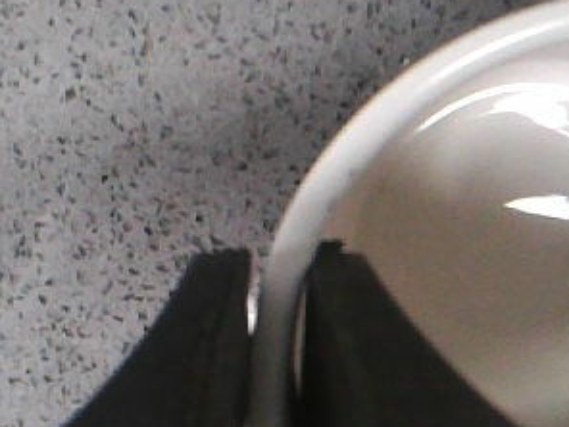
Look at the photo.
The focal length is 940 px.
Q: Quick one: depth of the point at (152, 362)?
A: 9.2 cm.
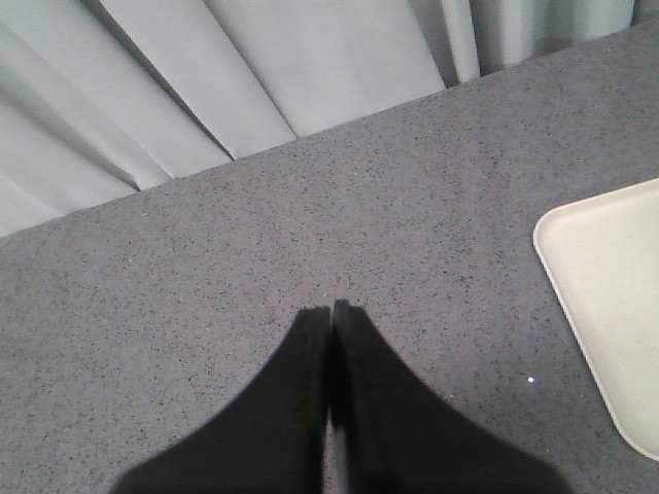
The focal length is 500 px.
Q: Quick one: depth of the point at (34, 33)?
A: 47.1 cm.
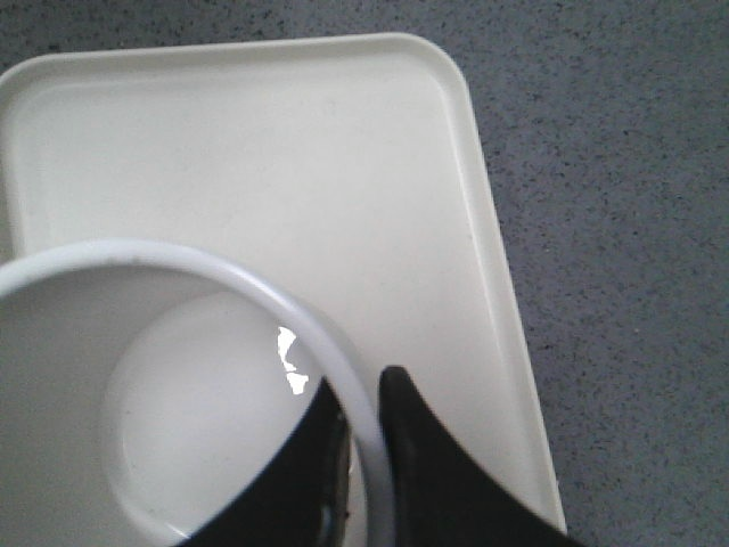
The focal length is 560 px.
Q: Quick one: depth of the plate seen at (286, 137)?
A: 27.0 cm.
